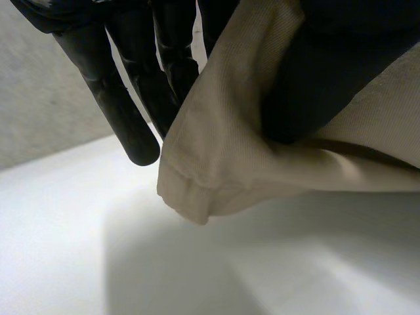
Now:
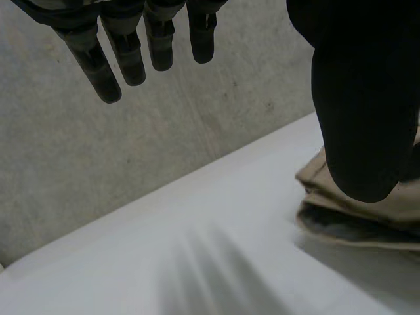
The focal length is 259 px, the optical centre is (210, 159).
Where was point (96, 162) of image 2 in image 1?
[8, 97]
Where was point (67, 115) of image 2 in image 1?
out of view
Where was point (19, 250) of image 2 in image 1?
out of view
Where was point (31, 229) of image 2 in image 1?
out of view
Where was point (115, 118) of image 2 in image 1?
[38, 44]
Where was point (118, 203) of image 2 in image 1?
[37, 153]
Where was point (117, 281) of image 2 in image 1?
out of view
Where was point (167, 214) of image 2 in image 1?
[90, 171]
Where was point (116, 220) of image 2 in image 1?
[29, 173]
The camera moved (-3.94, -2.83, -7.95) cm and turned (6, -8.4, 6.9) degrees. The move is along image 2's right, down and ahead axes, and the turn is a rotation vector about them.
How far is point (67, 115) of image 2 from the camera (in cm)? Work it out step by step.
In image 1: out of view, so can't triangulate
Depth by eye ~ 59.7 cm
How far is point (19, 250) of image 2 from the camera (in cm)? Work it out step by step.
In image 1: out of view, so can't triangulate
Depth by eye ~ 60.2 cm
